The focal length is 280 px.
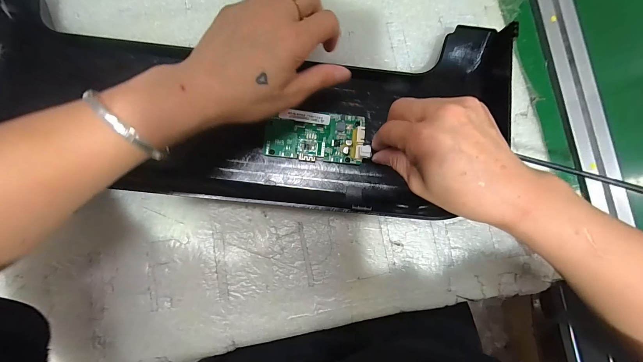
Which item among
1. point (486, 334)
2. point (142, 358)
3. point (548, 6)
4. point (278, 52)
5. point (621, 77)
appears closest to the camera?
point (278, 52)

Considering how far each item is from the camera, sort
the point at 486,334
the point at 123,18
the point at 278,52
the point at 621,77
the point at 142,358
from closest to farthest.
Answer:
1. the point at 278,52
2. the point at 142,358
3. the point at 123,18
4. the point at 621,77
5. the point at 486,334

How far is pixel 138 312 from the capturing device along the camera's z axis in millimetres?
245

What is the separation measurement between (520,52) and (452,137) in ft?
0.690

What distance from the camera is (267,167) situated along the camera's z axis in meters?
0.265

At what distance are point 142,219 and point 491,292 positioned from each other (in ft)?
1.104

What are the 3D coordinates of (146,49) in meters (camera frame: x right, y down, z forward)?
(-0.179, -0.135, 0.283)

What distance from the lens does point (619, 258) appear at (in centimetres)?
17.1

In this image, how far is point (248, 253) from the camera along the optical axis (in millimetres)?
259

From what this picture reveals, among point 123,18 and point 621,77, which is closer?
point 123,18

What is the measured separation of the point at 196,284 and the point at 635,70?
0.566 m

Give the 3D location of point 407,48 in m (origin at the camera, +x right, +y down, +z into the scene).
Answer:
(0.090, -0.138, 0.289)

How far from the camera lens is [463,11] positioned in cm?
29.6

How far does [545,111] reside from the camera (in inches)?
11.65

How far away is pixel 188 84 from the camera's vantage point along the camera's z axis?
6.91 inches

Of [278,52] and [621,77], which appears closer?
[278,52]

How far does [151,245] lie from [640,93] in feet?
1.900

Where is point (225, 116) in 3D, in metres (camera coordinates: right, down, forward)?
(-0.066, -0.044, 0.189)

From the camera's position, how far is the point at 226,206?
0.864ft

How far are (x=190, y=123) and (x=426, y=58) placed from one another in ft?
0.786

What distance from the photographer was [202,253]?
0.841 ft

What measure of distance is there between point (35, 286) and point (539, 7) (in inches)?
22.79

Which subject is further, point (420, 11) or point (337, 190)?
point (420, 11)
